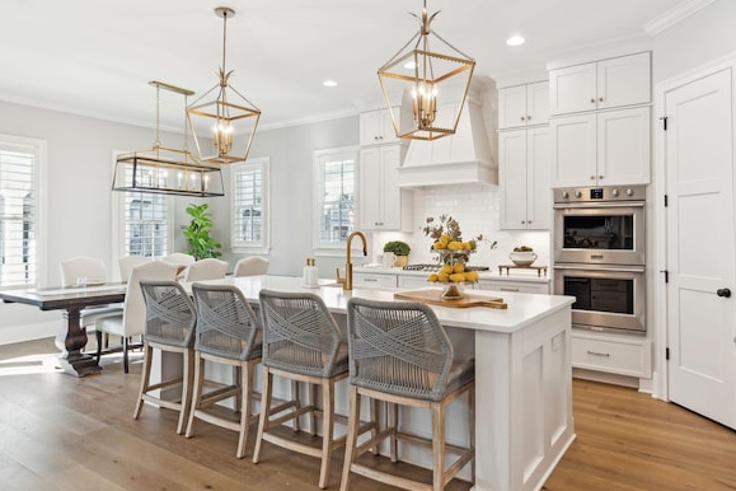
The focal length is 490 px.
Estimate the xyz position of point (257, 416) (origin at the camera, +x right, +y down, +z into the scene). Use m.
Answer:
(-0.72, 1.11, 3.22)

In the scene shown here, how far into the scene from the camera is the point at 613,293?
13.7ft

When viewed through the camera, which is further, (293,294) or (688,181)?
(688,181)

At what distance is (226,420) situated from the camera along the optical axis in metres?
3.20

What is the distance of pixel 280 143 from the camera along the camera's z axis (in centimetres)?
715

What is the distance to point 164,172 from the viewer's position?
20.2 feet

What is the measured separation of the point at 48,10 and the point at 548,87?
420 cm

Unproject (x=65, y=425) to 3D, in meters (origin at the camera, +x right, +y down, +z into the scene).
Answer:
(-2.04, 1.21, 3.35)

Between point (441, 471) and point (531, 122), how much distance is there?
3.65m

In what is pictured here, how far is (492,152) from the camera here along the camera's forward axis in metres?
5.30

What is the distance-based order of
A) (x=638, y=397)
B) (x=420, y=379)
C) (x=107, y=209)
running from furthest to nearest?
(x=107, y=209) → (x=638, y=397) → (x=420, y=379)

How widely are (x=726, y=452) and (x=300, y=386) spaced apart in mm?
2606

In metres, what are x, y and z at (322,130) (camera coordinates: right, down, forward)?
(-0.63, -1.58, 6.71)

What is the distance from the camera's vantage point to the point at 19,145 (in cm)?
580

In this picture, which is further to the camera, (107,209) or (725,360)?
(107,209)

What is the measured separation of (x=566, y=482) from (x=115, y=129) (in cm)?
668

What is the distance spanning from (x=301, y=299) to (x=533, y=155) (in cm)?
319

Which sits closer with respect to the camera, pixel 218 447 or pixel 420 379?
pixel 420 379

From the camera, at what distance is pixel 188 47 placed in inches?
167

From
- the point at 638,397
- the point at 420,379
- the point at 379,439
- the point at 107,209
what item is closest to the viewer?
the point at 420,379

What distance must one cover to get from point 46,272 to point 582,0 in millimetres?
6367

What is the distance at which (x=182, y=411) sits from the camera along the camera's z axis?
10.6ft

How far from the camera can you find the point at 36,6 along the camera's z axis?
346 cm
